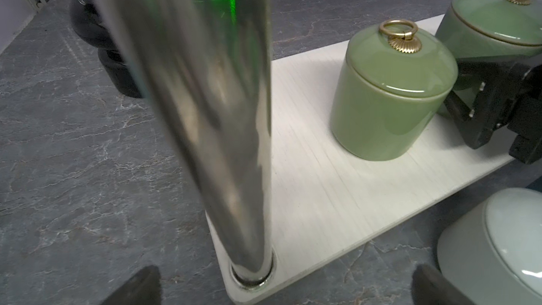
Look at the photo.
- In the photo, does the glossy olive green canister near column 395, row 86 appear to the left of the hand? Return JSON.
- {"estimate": false}
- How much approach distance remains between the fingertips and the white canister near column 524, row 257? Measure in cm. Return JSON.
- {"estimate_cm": 4.6}
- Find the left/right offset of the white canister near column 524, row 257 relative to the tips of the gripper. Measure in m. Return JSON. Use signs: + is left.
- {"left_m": -0.150}
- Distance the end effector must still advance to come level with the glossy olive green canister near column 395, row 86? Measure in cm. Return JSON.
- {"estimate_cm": 9.3}
